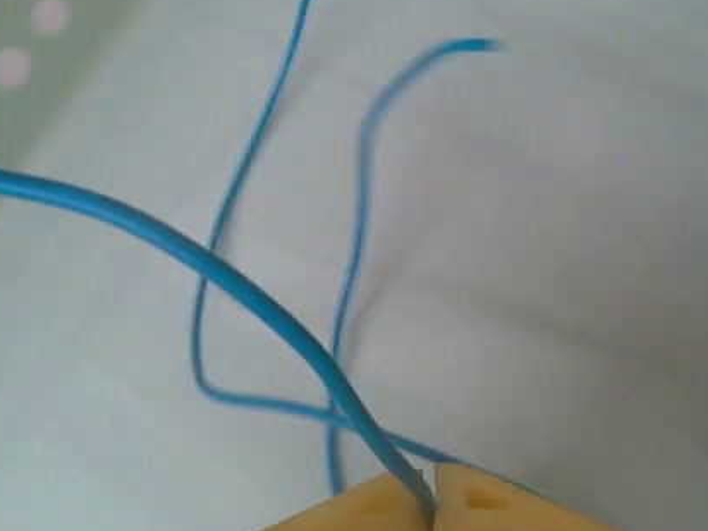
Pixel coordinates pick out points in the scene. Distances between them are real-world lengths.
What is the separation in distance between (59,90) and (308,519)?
0.426 feet

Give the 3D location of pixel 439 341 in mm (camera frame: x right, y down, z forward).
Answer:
(18, 16, 141)

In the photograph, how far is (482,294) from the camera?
0.468 feet

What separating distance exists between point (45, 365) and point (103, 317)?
16 millimetres

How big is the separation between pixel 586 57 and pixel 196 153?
94 mm

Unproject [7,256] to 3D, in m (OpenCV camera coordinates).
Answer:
(-0.078, -0.002, 0.159)

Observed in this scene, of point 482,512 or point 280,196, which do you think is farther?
point 280,196

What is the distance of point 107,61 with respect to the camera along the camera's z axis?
170 mm

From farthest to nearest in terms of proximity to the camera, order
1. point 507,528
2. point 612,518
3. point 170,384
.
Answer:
1. point 170,384
2. point 612,518
3. point 507,528

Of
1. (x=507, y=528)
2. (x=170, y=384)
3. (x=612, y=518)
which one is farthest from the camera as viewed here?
(x=170, y=384)

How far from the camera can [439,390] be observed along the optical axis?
138 millimetres

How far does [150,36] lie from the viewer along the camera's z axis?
17.2 cm

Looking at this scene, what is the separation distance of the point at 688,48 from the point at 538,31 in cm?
3.5

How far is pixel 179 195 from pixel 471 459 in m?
0.087

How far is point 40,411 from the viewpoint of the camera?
5.85 inches

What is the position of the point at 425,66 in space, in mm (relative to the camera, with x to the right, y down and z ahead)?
(17, -47, 160)

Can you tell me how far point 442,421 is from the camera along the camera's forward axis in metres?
0.136

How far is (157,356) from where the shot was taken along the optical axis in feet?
0.488

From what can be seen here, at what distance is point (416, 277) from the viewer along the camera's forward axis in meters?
0.146

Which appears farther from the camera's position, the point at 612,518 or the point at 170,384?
the point at 170,384

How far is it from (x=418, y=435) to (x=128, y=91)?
0.106 meters

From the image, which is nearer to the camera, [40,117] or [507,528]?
[507,528]

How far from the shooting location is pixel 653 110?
149 mm
